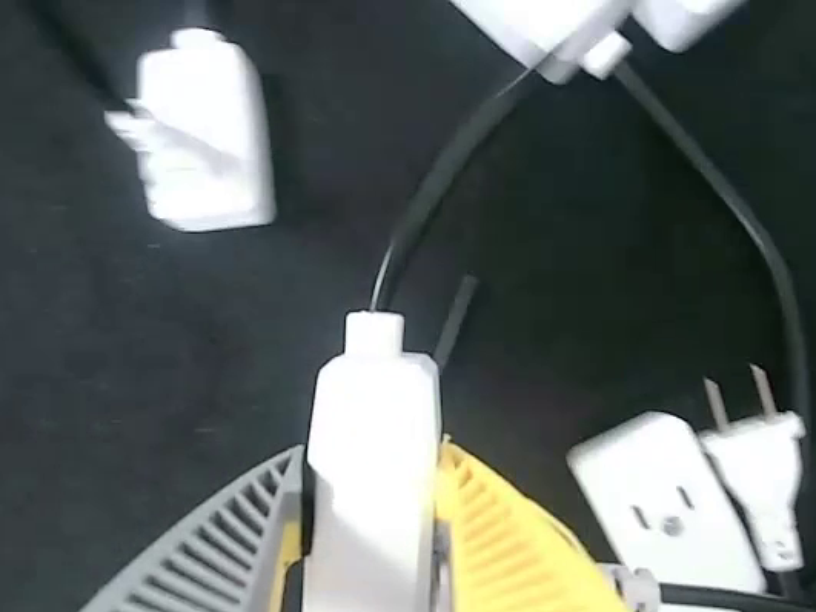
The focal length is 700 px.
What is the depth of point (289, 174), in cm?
21.3
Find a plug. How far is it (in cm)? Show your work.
Location: (755, 452)
Edge pixels: (727, 487), (800, 451)
Apparent span = sqrt((800 - 727)**2 + (487 - 451)**2) = 81 px
True span ~ 2.1 cm
Distance = focal length * true span / apparent span = 700 * 2.1 / 81 = 18.1 cm
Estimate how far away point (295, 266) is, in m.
0.212
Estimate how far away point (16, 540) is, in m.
0.222
